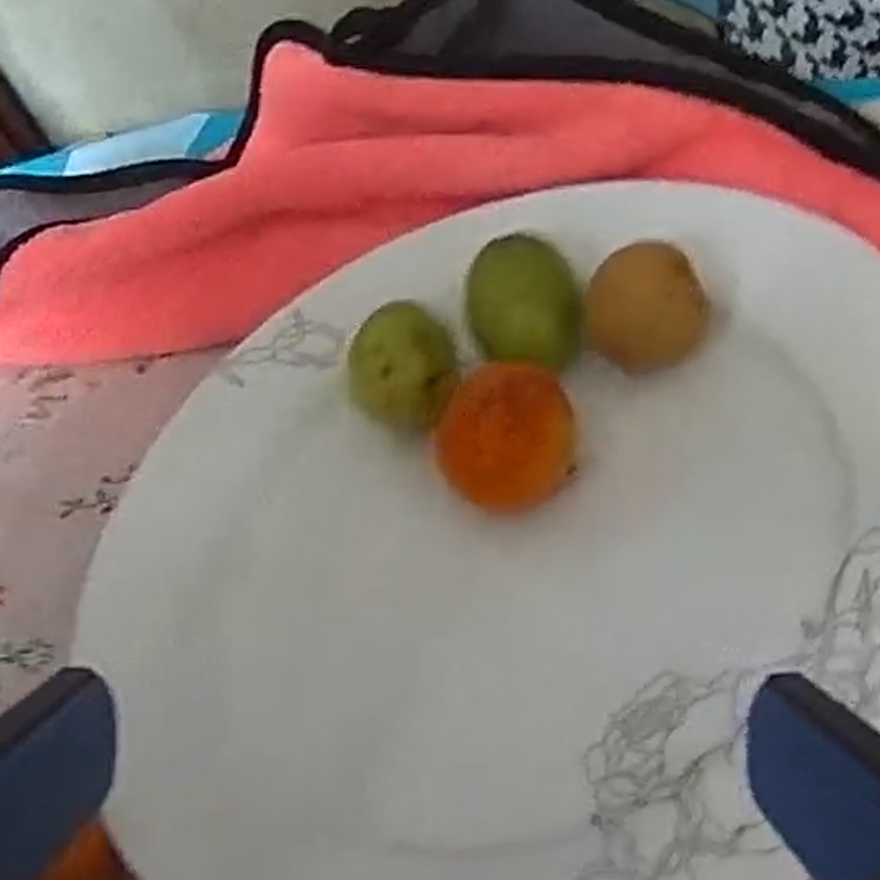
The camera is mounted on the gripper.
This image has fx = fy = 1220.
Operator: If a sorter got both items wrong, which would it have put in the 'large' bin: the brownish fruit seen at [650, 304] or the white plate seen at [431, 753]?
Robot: the brownish fruit
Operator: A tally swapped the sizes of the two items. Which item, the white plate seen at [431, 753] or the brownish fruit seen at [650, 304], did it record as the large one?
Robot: the brownish fruit
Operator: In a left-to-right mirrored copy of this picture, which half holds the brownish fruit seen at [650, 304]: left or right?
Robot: left
